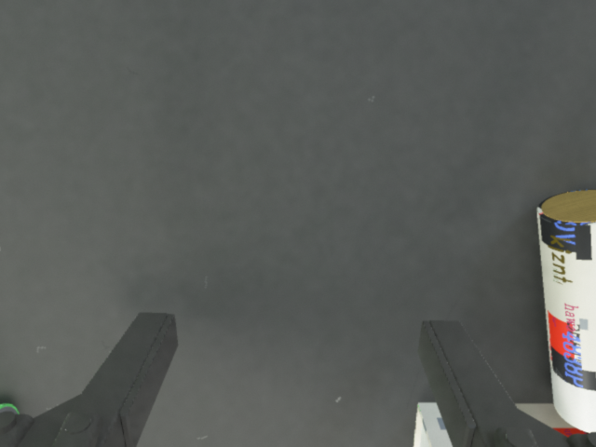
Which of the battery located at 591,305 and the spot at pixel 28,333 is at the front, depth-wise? battery located at 591,305
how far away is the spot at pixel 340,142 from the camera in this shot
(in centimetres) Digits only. 11.8
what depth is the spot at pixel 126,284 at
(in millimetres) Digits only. 137
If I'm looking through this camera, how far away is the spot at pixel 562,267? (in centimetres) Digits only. 11.4
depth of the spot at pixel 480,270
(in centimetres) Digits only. 13.3
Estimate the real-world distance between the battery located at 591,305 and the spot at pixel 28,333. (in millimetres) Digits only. 171
